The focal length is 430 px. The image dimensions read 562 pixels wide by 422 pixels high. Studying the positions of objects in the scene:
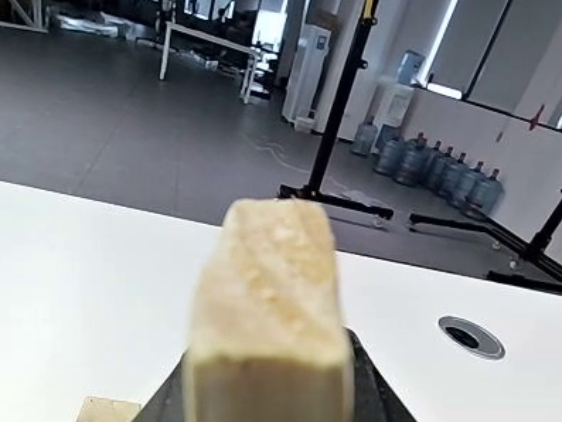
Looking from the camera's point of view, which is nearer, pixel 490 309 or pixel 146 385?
pixel 146 385

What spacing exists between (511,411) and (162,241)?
0.969 feet

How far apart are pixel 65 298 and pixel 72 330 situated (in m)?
0.032

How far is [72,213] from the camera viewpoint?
14.27 inches

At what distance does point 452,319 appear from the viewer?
0.384 meters

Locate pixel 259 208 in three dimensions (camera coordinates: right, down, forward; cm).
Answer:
(-0.4, 0.0, 7.2)

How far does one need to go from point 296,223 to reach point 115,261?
0.277 meters

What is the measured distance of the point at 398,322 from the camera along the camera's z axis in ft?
1.149

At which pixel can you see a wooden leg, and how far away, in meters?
(264, 349), 0.044 meters

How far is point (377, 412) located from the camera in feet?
0.184

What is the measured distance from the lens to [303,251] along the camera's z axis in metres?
0.063

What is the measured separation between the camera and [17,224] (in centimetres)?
32.2

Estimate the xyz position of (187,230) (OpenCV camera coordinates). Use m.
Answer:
(-0.085, 0.018, 0.396)

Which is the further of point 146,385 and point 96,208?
point 96,208

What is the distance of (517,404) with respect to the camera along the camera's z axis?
28.8 centimetres

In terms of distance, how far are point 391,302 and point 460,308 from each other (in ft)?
0.267

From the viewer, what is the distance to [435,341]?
337 millimetres
